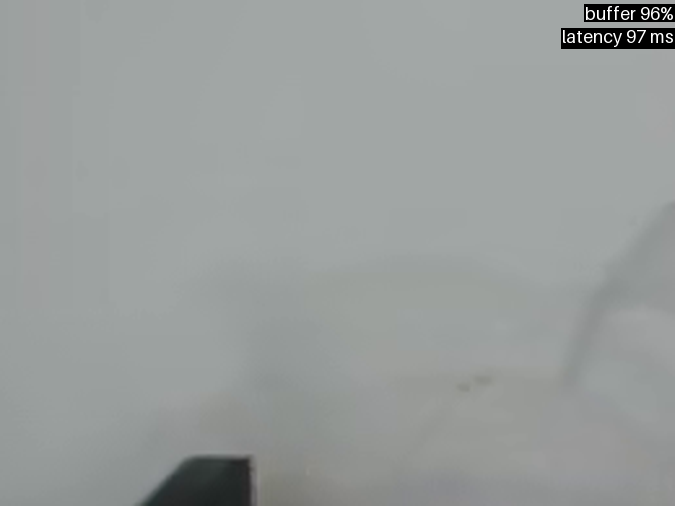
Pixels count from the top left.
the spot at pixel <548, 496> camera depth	22.1 cm
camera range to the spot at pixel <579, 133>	28.2 cm
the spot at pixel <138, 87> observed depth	30.0 cm
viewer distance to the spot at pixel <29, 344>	25.4 cm
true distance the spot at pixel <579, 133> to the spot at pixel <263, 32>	7.8 cm
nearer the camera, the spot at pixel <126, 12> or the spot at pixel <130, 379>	the spot at pixel <130, 379>
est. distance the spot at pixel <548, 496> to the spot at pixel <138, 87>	13.5 cm
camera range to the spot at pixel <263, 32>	31.1 cm
